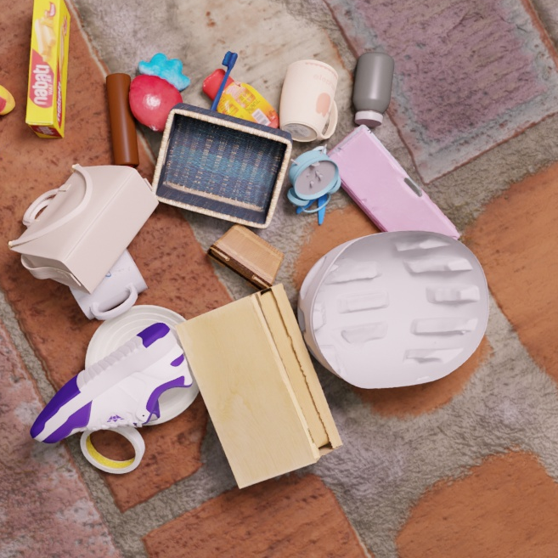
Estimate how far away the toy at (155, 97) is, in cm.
121.0
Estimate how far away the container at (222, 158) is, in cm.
117.5
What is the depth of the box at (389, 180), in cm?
120.4
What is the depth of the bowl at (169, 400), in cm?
116.9
